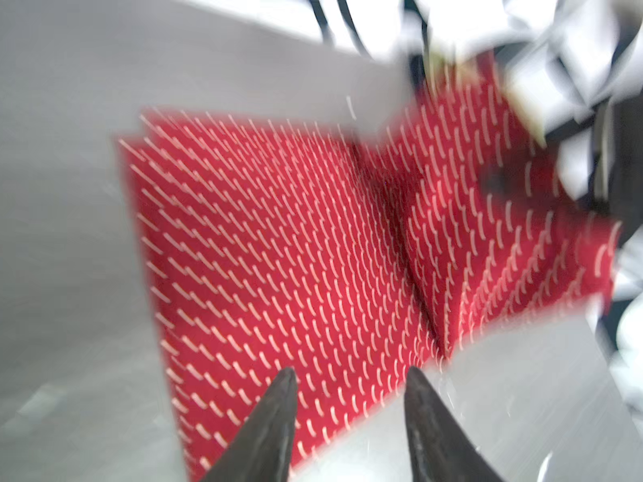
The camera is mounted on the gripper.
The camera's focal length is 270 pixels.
1. What's the z-distance of the surface at column 408, row 354 from the camera? Tell me briefly.
Looks like 25.8 centimeters.
2. which of the surface at column 418, row 348 and the surface at column 205, row 358 does the camera see from farther away
Tell me briefly.
The surface at column 418, row 348 is the farther one.
3. How far away does the surface at column 265, row 137 sit from the point where this was shot? Tell me briefly.
It's 27.4 centimeters away.
4. Judging by depth only, is the surface at column 314, row 82 nearer to the viewer than the surface at column 146, row 307? Return a boolean.
false
5. How far is the surface at column 171, row 213 from where the picture was taken? Tell me briefly.
About 21.8 centimeters from the camera.
